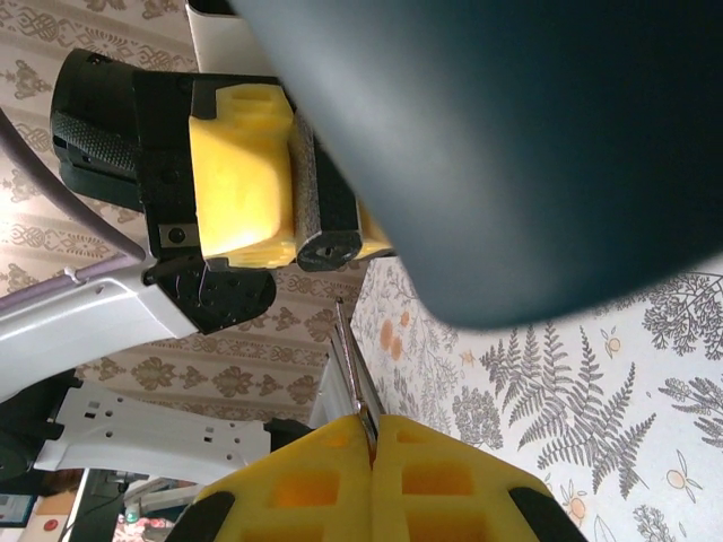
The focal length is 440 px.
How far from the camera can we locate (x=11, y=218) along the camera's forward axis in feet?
2.028

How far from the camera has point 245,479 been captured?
66 mm

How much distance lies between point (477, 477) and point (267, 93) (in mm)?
113

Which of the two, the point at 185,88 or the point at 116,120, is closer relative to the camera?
the point at 185,88

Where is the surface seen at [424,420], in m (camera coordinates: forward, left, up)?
(0.447, -0.060, -0.152)

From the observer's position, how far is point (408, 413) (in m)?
0.481

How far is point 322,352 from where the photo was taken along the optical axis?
82.1cm

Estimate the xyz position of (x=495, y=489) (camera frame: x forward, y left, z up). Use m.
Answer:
(0.062, -0.019, -0.031)

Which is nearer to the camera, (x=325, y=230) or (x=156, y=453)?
(x=325, y=230)

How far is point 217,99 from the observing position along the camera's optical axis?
118 millimetres

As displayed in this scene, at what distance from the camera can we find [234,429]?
46.0cm

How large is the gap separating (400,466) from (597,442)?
23.8 centimetres

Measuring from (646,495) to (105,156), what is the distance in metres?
0.317

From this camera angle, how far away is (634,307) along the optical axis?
0.819 ft

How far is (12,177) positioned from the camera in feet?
1.968

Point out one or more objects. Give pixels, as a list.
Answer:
- key (351, 361)

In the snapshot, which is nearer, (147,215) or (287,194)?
(287,194)

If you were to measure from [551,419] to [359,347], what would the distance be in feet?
1.291
